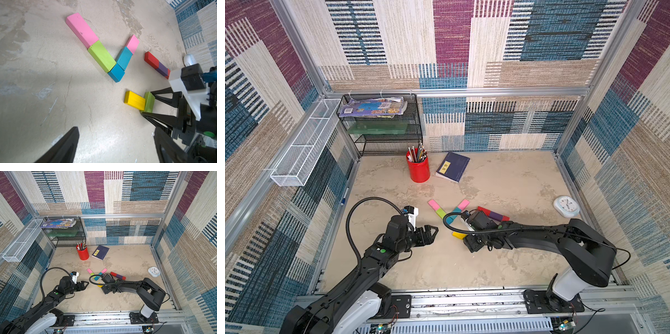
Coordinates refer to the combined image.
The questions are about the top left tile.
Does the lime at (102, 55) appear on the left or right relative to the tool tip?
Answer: left
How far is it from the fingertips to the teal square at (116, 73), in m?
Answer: approx. 0.124 m
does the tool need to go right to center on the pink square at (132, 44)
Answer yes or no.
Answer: yes
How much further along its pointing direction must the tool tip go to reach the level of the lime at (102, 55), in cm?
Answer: approx. 12.6 cm
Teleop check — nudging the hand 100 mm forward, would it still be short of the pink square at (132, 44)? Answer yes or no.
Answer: yes
